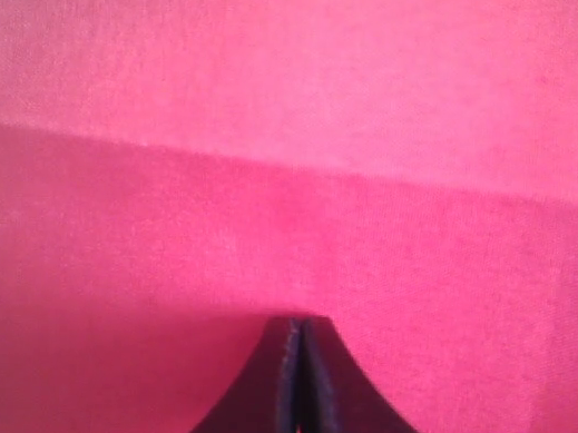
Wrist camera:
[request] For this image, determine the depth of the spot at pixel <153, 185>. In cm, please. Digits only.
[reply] 11.2
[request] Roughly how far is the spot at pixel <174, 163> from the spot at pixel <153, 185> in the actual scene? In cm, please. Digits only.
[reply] 0.6
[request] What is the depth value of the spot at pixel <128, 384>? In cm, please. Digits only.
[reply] 11.9
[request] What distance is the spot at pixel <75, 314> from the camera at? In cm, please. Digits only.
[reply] 11.7
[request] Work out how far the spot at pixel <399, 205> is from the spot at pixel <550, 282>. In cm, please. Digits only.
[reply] 3.5
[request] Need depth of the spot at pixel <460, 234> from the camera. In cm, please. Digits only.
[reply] 11.3
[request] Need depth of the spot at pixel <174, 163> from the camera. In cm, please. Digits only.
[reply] 11.2
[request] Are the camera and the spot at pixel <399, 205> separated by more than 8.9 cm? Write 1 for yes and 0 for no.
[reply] 1
